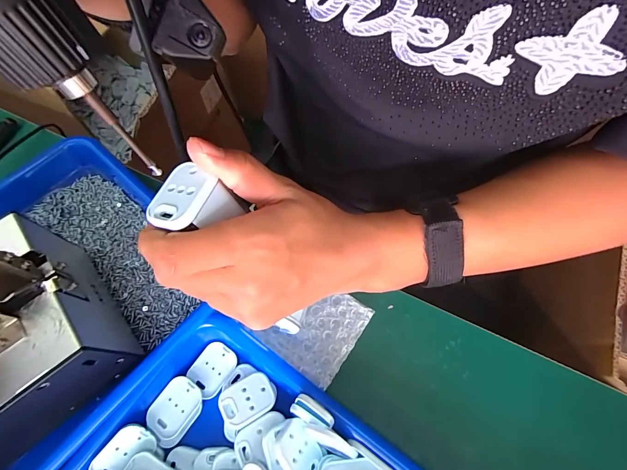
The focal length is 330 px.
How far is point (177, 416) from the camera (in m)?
0.246
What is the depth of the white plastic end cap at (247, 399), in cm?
24.6
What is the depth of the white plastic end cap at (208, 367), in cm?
26.3
